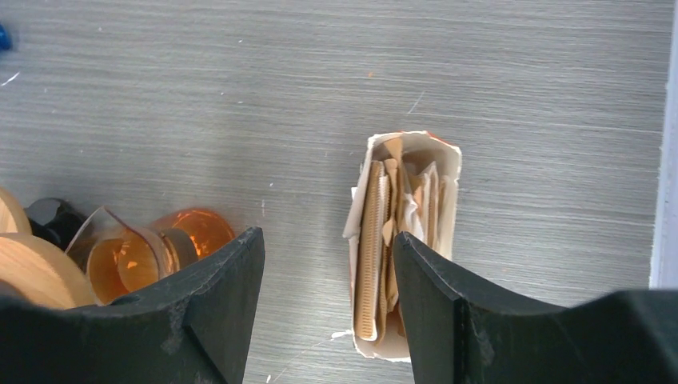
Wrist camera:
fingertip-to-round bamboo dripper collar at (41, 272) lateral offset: 13.2 cm left
